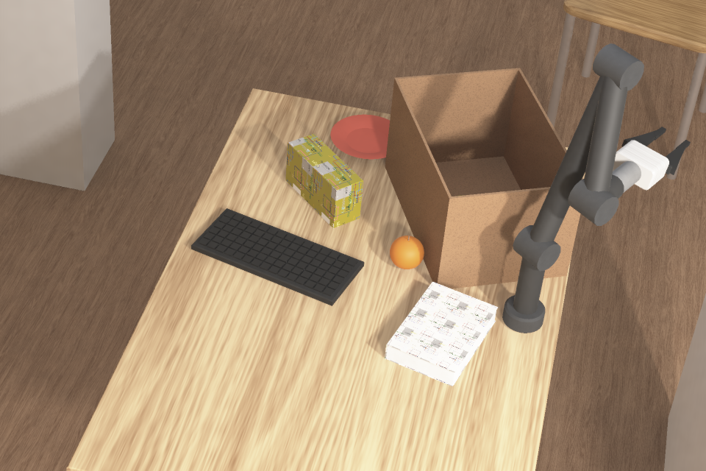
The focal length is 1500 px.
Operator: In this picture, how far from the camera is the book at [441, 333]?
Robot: about 2.65 m
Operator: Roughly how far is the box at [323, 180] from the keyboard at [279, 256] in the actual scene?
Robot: about 0.18 m
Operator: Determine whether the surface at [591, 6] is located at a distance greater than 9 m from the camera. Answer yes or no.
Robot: no
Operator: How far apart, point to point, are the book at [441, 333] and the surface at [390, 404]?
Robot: about 0.17 m
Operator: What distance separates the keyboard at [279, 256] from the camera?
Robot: about 2.81 m
